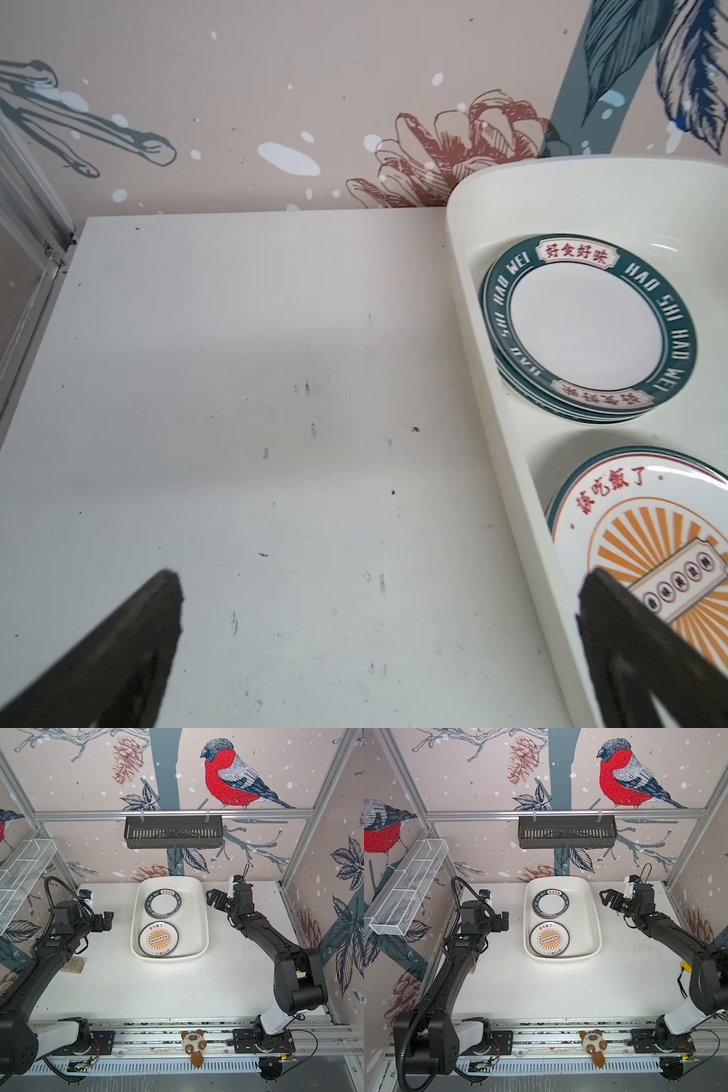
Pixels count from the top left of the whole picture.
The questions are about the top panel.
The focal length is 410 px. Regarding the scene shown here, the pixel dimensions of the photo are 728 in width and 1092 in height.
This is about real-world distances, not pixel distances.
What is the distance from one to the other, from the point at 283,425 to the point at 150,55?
1.042 ft

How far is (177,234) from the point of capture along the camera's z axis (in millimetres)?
442

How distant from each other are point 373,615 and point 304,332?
0.22m

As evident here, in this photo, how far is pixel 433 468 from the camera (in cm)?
32.1

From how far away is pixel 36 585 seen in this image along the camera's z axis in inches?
11.05

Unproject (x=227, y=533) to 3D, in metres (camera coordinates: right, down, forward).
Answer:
(-0.096, 0.113, 0.297)

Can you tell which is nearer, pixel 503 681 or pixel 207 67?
pixel 503 681

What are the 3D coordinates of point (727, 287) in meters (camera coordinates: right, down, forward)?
(0.363, -0.071, 0.393)

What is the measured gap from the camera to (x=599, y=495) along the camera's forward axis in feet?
0.96

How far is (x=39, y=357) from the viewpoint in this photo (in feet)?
1.20

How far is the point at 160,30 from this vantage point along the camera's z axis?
0.34 m

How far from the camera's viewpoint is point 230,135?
1.349ft

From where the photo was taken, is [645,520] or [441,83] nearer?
[645,520]

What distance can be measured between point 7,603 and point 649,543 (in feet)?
1.41

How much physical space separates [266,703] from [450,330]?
295 mm

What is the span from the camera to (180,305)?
1.297 ft

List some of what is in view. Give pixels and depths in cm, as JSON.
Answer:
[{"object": "bin", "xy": [503, 441], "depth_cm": 23.8}]

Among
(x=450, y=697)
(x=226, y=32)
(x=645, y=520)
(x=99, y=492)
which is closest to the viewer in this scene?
(x=450, y=697)
